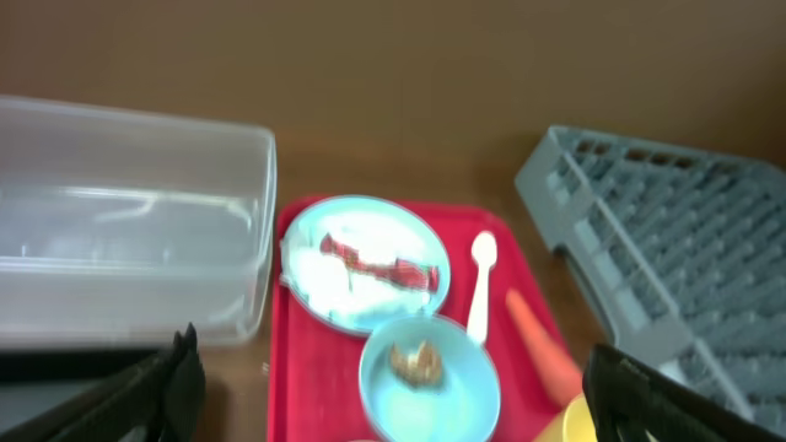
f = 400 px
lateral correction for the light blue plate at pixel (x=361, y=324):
left
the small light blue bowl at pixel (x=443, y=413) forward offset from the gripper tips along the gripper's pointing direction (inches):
6.7
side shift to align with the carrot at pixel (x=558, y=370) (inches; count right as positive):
+6.2
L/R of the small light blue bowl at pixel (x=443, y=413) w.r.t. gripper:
right
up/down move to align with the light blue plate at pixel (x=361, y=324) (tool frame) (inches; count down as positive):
+7.2
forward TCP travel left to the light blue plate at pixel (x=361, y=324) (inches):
9.0
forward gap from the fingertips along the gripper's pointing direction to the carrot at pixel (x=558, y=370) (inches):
8.2
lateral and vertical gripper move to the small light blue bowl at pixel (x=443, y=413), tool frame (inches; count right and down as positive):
[+1.8, +9.2]
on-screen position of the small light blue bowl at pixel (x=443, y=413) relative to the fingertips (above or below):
below
